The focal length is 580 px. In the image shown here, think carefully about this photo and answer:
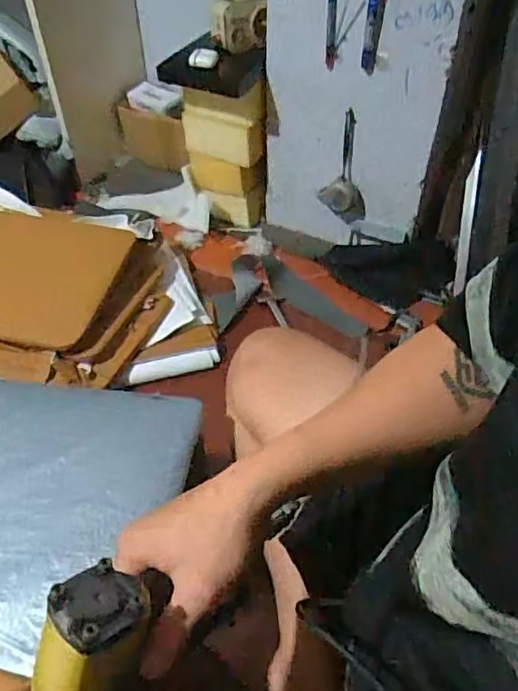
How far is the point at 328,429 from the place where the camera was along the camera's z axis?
417mm

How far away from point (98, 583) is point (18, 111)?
1.266 meters

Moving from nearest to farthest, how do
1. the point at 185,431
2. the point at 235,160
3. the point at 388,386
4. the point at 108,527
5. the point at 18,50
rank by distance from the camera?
the point at 388,386 → the point at 108,527 → the point at 185,431 → the point at 235,160 → the point at 18,50

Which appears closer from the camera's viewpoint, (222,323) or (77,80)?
(222,323)

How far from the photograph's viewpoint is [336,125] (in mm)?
1077

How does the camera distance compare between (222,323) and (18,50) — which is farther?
(18,50)

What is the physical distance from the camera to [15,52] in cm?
138.7

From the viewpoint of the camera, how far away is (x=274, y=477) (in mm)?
399

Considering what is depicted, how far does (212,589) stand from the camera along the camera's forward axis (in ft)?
1.225

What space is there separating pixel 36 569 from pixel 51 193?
1.008 metres

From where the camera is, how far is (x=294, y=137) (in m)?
1.109

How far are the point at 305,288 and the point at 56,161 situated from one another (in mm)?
631

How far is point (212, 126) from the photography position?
1.115 meters

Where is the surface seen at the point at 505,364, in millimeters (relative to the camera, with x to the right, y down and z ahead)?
(171, 13, 396)

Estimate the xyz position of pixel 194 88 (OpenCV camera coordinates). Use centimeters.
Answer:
(-11.7, -46.9, 105.2)

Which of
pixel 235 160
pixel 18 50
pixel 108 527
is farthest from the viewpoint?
pixel 18 50

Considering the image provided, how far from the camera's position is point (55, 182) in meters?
1.306

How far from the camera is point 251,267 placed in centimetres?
114.8

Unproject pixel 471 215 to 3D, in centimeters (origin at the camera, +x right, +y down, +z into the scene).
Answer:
(44.3, -27.1, 118.3)

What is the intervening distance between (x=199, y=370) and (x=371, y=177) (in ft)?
1.663

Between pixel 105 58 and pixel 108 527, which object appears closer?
pixel 108 527

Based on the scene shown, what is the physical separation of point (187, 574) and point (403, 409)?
185 mm

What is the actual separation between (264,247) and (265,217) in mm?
119
